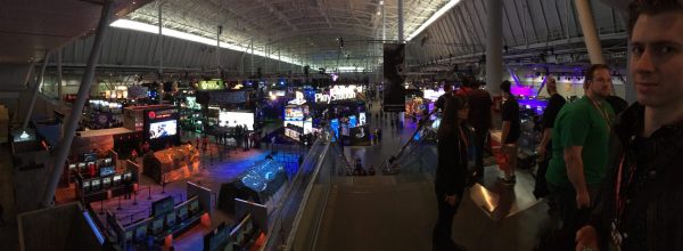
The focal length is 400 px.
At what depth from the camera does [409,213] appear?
4.32 metres

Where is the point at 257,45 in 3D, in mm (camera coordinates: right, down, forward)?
(-11408, -10942, 53969)

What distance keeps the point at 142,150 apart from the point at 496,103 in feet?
67.2

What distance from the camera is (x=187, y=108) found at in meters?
34.5

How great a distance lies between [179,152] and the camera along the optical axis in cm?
2009

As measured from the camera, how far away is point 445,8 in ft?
93.4

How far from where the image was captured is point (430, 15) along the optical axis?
32594 mm

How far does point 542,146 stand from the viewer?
12.2 ft

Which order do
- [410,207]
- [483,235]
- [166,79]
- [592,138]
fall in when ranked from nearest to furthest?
1. [592,138]
2. [483,235]
3. [410,207]
4. [166,79]

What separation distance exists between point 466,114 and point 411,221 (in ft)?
4.67

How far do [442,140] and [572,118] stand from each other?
0.95 meters

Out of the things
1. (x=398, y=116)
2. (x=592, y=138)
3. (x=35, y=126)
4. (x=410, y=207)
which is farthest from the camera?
(x=398, y=116)

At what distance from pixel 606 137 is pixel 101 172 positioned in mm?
18194

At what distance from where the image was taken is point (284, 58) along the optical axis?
227 feet

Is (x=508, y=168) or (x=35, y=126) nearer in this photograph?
(x=508, y=168)

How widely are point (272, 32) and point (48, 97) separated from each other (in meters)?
24.3

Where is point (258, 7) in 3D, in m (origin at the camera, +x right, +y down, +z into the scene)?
(-7.41, -10.58, 35.53)

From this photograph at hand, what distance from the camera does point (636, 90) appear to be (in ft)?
3.74

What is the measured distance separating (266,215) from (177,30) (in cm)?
3208

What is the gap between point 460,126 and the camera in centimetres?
331

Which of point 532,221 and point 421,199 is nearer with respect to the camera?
point 532,221

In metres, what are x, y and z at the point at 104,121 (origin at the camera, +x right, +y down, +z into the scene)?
(-17.53, -0.29, 29.23)
